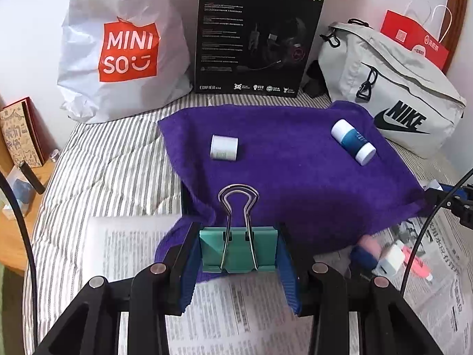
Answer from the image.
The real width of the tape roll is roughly 0.03 m.
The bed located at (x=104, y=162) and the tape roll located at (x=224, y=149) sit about 0.17 m from each other.
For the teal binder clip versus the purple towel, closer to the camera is the teal binder clip.
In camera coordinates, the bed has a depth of 0.25 m.
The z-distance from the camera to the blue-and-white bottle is 0.29 m.
